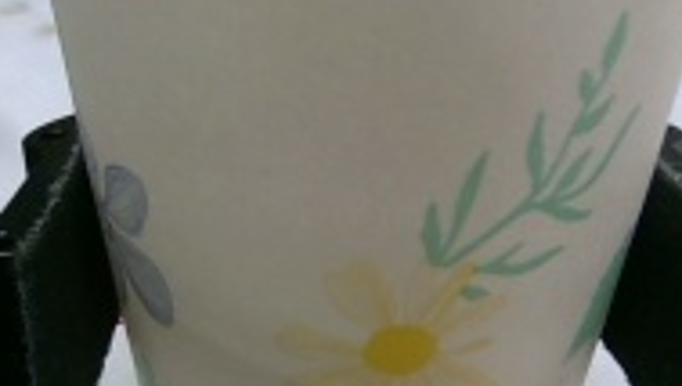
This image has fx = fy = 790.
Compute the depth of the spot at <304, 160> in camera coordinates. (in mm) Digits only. 65
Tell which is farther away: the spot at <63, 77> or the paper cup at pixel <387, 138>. spot at <63, 77>
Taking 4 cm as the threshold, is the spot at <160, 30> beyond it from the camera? Yes.
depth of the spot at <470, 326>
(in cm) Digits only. 7.7
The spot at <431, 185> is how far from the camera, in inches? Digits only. 2.6
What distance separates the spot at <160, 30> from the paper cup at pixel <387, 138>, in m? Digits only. 0.020
